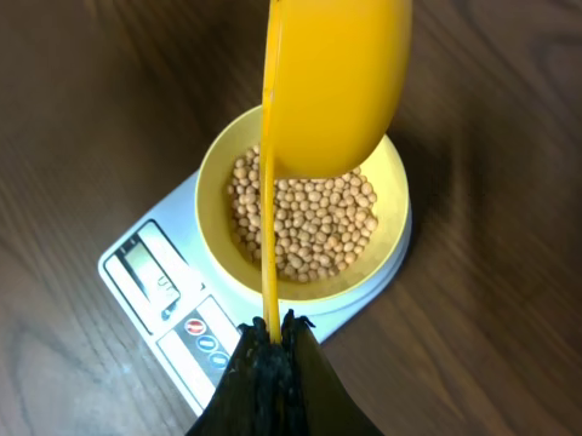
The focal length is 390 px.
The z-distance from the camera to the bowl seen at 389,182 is 23cm.
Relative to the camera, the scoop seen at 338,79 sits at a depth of 9cm.
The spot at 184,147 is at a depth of 32cm.
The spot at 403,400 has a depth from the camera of 28cm.
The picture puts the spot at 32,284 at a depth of 31cm.
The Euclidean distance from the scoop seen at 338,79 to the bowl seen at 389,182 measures 15cm.
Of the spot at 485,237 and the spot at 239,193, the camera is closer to the spot at 239,193.
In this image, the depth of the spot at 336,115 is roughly 10cm.
